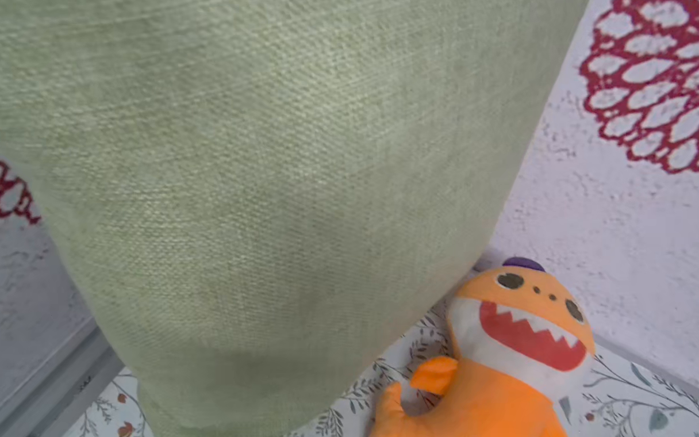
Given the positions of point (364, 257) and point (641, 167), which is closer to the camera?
point (364, 257)

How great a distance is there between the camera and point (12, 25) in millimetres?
87

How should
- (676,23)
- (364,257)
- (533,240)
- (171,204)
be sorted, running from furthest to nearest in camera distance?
1. (533,240)
2. (676,23)
3. (364,257)
4. (171,204)

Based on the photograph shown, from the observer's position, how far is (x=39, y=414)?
272 millimetres

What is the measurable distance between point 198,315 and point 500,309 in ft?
0.886

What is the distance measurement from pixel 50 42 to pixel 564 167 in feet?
1.414

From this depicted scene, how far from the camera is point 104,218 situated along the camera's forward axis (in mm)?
125

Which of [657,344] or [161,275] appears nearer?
[161,275]

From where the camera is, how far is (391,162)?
0.156 metres

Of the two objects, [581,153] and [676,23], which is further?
[581,153]

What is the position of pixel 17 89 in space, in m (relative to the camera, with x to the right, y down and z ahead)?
(-0.089, -0.032, 0.095)

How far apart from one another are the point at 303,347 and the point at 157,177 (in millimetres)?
114

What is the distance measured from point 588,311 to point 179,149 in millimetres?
517

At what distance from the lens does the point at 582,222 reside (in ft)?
1.443

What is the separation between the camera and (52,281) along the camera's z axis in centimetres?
29.5

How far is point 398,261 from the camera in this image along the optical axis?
0.662 feet

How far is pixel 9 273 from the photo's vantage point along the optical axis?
0.254 metres

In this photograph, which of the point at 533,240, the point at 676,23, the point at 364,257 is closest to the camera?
the point at 364,257

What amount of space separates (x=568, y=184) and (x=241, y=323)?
14.98 inches

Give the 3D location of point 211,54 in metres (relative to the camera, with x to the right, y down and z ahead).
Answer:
(-0.039, -0.042, 0.106)

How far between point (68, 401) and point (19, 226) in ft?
0.473

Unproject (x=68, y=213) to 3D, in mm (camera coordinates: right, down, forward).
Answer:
(-101, -2, 127)

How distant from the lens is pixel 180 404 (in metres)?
0.198
